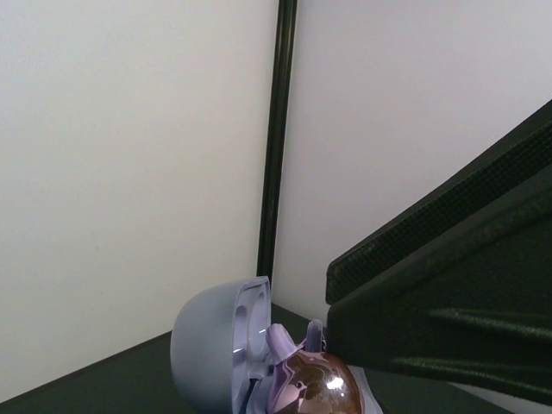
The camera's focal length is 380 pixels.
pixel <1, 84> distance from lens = 488 mm
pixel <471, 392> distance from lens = 602 mm
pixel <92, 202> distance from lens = 601 mm
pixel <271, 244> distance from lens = 924 mm
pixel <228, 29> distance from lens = 723 mm
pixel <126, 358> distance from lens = 657 mm
